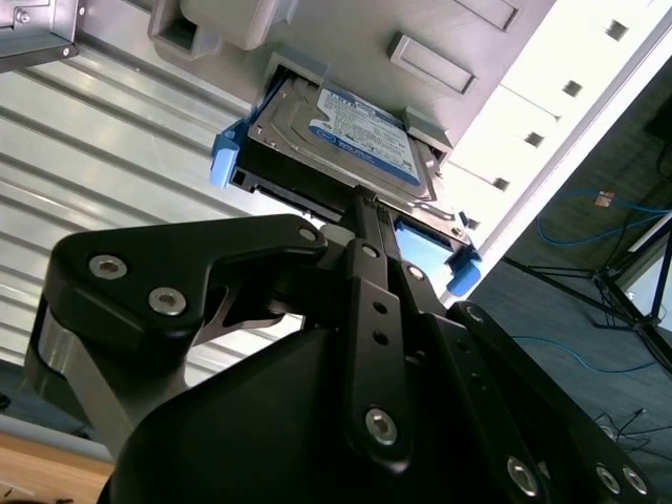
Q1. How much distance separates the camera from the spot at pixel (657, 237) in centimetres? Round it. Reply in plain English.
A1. In this image, the depth of the spot at pixel (657, 237) is roughly 108 centimetres.

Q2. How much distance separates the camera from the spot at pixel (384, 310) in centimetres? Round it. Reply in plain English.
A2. In this image, the depth of the spot at pixel (384, 310) is roughly 9 centimetres.

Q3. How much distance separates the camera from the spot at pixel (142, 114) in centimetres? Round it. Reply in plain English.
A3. In this image, the depth of the spot at pixel (142, 114) is roughly 31 centimetres.

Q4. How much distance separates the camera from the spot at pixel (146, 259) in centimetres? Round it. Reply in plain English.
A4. In this image, the depth of the spot at pixel (146, 259) is roughly 8 centimetres.

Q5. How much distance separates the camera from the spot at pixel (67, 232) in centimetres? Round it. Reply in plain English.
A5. In this image, the depth of the spot at pixel (67, 232) is roughly 36 centimetres.

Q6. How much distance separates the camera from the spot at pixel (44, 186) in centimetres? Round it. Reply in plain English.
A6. In this image, the depth of the spot at pixel (44, 186) is roughly 34 centimetres.

